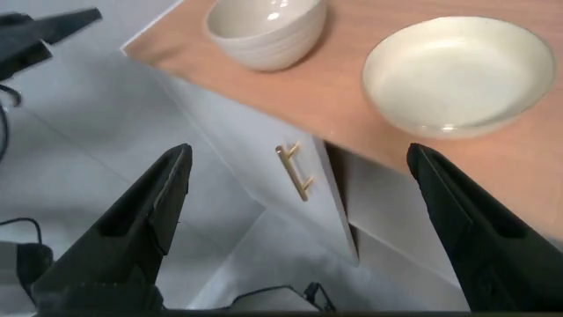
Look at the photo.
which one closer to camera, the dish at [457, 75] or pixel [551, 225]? pixel [551, 225]
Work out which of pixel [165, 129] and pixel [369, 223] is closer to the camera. pixel [369, 223]
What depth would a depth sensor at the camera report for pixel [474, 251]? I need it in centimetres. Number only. 8.1
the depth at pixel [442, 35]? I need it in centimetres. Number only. 28.4
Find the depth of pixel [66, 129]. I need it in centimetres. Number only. 53.7
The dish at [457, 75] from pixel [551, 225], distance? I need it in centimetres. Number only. 15.1
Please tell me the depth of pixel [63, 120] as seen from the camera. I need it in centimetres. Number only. 52.7
